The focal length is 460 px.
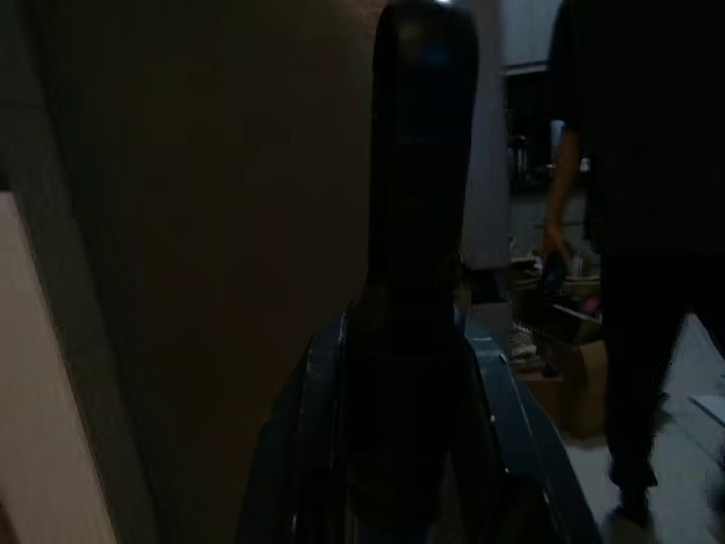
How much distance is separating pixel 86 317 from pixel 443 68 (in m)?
0.542

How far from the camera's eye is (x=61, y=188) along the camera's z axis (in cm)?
47.9

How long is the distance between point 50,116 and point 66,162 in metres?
0.050

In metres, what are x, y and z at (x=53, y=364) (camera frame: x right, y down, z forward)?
(-0.324, 0.094, 0.461)

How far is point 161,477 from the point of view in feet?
1.845

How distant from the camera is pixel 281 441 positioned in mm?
69

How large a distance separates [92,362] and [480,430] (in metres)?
0.535

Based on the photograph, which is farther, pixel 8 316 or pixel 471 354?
pixel 8 316

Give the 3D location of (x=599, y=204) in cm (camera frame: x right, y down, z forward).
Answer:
(49.3, -14.6, 94.2)

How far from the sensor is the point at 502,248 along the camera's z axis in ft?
1.421

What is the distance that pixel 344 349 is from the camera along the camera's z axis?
0.085m

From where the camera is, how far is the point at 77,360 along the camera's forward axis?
475 mm

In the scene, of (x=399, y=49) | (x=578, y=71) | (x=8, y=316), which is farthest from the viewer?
(x=578, y=71)

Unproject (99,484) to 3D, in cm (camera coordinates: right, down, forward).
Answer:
(-29.6, 23.4, 49.2)

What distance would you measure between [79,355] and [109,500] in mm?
170

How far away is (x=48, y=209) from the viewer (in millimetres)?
457

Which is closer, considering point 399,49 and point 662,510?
point 399,49

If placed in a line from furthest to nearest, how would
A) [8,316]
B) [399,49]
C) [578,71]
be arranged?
[578,71] → [8,316] → [399,49]

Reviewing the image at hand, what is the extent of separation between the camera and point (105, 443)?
50.2cm

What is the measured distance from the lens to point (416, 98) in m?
0.065

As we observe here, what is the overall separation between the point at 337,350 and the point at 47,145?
525 millimetres

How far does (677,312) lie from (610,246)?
0.644 ft
